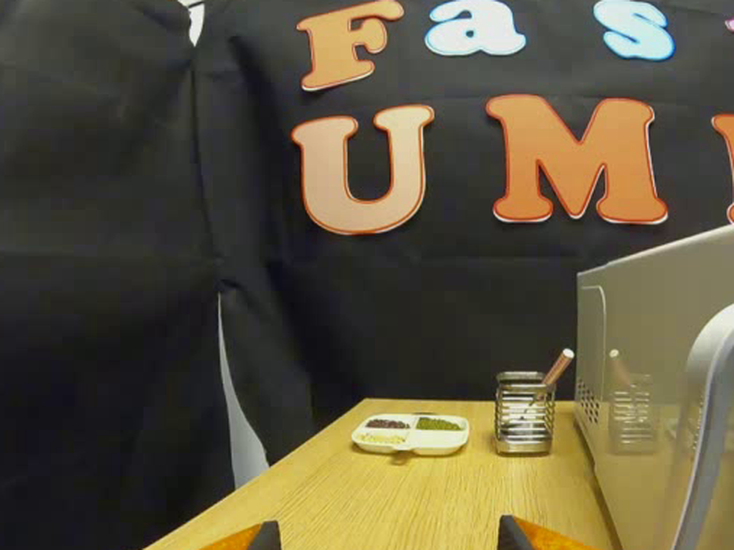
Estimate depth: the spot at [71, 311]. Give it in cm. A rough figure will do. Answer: Estimated at 64cm.
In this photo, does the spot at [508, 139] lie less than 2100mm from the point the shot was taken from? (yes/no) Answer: yes
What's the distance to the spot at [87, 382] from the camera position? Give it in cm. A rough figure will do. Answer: Maybe 65cm.
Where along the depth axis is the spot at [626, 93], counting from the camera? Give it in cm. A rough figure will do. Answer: Estimated at 82cm.
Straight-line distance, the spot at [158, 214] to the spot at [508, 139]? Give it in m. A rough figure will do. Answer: My estimate is 0.73m.
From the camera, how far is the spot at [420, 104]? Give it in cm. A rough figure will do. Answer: Somewhere near 94cm.
